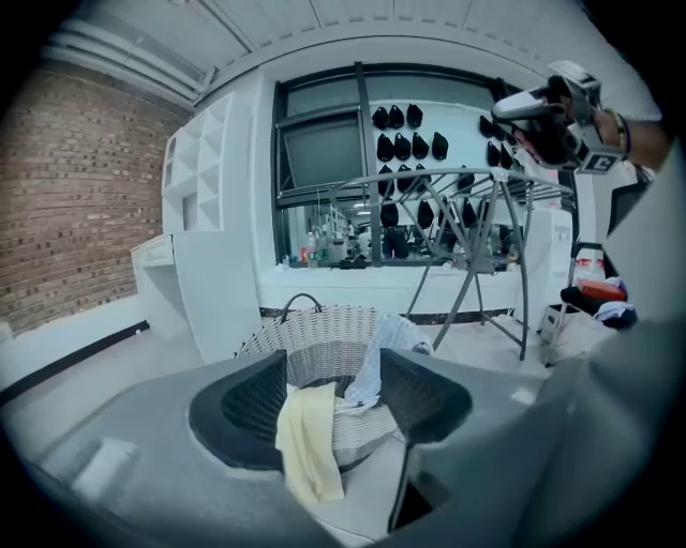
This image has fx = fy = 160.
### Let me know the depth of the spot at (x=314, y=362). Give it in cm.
~52.1 cm

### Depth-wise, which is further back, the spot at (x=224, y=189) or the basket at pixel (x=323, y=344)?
the spot at (x=224, y=189)

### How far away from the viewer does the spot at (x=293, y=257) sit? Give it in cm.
~168.4 cm

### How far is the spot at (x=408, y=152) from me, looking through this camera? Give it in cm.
~117.6 cm

